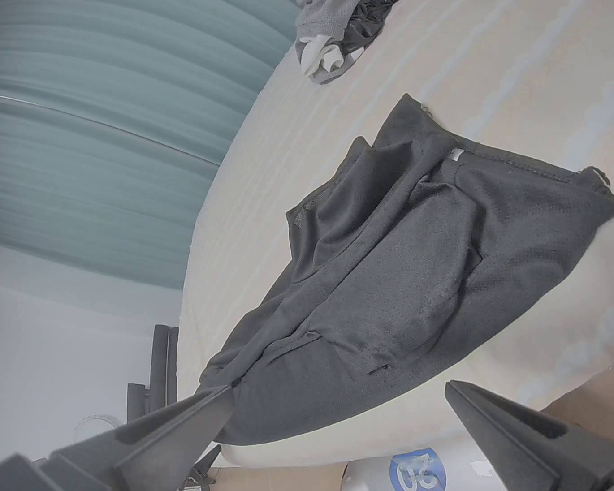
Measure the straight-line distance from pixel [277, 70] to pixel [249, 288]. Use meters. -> 1.155
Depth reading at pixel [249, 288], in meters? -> 0.408
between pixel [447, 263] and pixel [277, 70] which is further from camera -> pixel [277, 70]
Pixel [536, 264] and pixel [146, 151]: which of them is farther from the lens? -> pixel [146, 151]
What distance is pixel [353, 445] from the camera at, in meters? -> 0.153
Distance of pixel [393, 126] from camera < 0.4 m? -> Yes.
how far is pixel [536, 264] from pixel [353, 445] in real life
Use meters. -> 0.195
